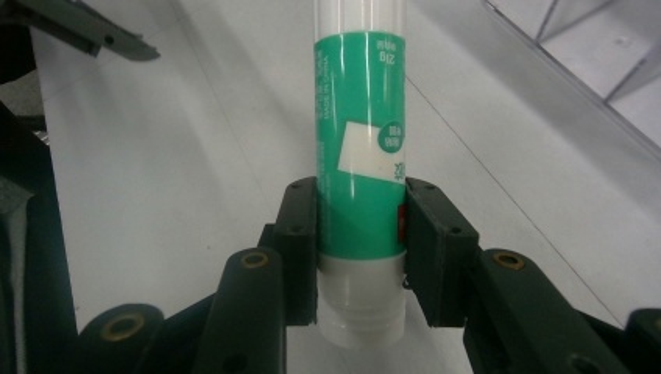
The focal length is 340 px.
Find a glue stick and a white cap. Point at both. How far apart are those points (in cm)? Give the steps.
Glue stick: pixel (359, 25), depth ≈ 8.4 cm
White cap: pixel (360, 309), depth ≈ 8.8 cm
Offset across the image ≈ 7.2 cm
Depth offset = 8.8 - 8.4 = 0.4 cm
Total distance = sqrt(offset across the image^2 + depth offset^2) = sqrt(7.2^2 + 0.4^2) = 7.2 cm
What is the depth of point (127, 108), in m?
0.205
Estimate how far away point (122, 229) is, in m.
0.174
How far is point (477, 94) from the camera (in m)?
0.159
